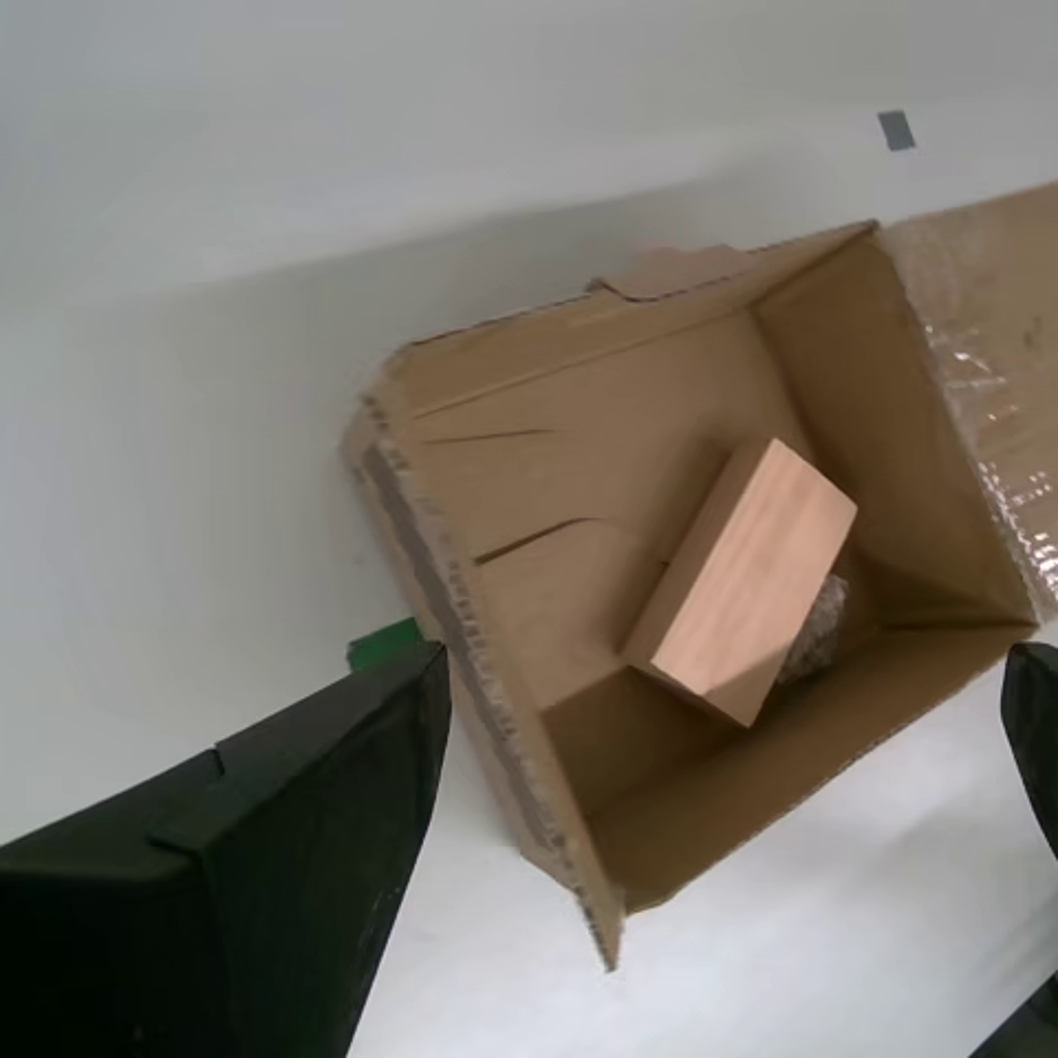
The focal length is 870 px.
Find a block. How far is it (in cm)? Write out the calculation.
Location: (717, 629)
Endpoints: (683, 694), (804, 459)
Apparent size = sqrt((804 - 683)**2 + (694 - 459)**2) = 264 px
True size ~ 12.5 cm
Distance from the camera = focal length * true size / apparent size = 870 * 12.5 / 264 = 41.2 cm
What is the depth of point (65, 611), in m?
0.314
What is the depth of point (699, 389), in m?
0.446
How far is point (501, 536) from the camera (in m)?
0.389
